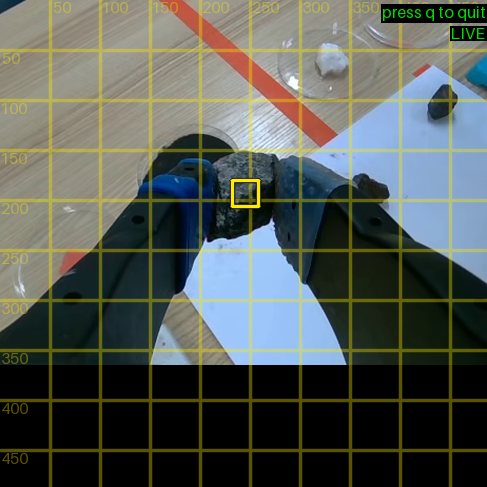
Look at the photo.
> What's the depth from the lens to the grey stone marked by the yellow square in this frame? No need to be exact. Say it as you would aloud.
Fourteen centimetres
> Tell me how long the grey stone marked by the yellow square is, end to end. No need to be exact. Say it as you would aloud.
Three centimetres
